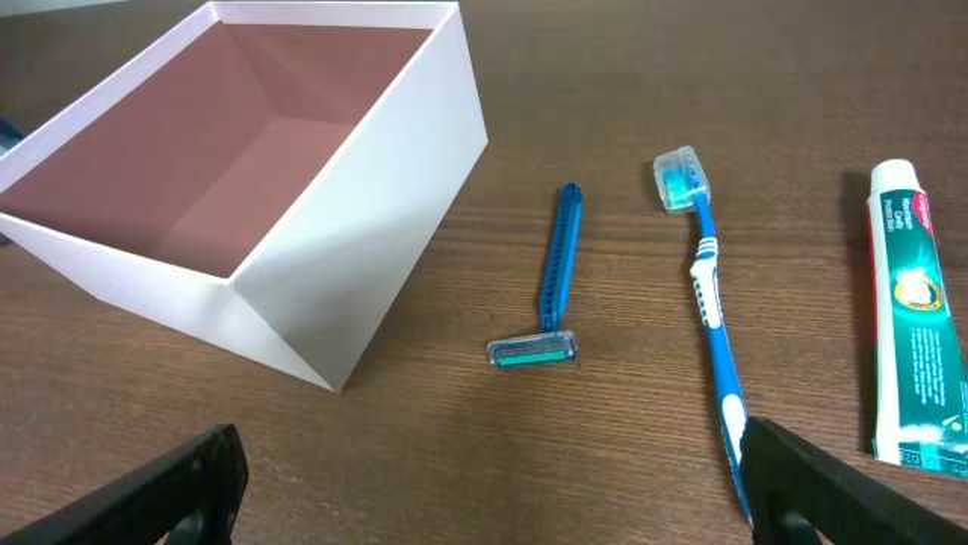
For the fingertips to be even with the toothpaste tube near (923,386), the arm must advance 2.8 inches.
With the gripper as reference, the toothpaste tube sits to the right.
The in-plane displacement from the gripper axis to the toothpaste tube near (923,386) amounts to 6.2 inches right and 1.5 inches down.
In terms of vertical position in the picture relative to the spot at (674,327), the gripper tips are further down.
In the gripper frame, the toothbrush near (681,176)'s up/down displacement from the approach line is 0.3 inches up.
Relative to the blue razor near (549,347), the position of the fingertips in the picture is lower.
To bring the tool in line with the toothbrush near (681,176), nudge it right.
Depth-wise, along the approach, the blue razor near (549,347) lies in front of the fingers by 4.4 inches.
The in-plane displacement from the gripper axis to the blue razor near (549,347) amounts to 1.2 inches right and 1.9 inches down.
